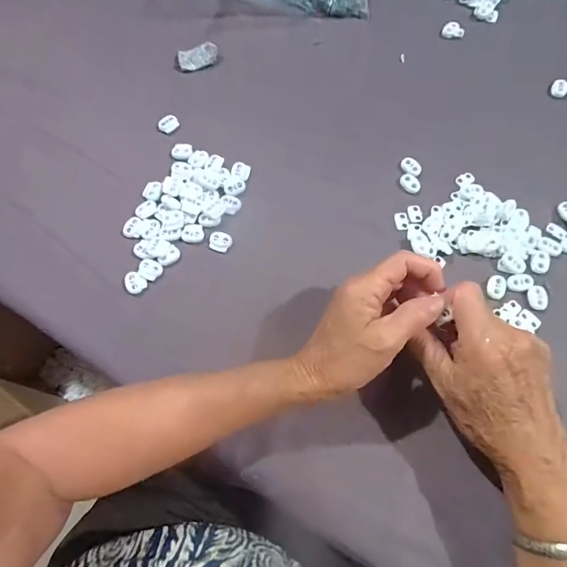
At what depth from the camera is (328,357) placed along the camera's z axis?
261 mm

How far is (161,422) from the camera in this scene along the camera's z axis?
0.27m

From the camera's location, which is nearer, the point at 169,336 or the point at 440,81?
the point at 169,336

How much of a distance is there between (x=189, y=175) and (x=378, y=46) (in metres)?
0.45

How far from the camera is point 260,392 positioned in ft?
0.88

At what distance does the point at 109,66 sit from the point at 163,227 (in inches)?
16.53

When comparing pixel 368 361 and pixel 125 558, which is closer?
pixel 368 361

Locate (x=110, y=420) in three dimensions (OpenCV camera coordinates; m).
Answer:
(-0.125, 0.099, 0.271)

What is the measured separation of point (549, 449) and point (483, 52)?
619 mm

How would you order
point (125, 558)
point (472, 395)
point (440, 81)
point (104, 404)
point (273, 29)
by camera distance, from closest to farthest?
point (472, 395)
point (104, 404)
point (125, 558)
point (273, 29)
point (440, 81)

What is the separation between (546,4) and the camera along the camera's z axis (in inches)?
21.21

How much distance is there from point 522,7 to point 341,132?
30.9cm

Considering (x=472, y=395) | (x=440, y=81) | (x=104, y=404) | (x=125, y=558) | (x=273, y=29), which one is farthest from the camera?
(x=440, y=81)

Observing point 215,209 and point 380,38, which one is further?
point 380,38

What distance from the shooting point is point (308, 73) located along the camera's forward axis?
623 millimetres

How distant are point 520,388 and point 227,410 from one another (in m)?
0.20

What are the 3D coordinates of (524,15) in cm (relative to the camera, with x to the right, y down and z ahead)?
(35.9, -39.9, 55.7)

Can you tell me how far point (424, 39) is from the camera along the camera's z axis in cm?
61.6

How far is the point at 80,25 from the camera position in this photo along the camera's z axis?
0.57m

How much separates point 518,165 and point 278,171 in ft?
1.31

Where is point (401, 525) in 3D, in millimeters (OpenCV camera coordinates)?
(89, 184, 284)

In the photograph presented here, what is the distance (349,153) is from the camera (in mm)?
694

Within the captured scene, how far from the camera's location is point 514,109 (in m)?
0.61
